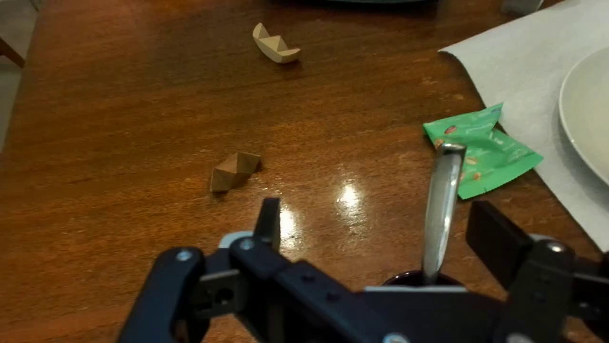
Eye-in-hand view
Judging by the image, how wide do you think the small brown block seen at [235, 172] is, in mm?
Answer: Approximately 29 millimeters
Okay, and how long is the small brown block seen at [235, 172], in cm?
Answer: Approximately 5.9 centimeters
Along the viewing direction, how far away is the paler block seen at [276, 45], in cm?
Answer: Approximately 43.6 centimeters
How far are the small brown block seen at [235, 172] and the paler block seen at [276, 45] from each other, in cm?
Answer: Approximately 17.6 centimeters
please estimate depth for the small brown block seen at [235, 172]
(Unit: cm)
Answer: Approximately 36.6 centimeters
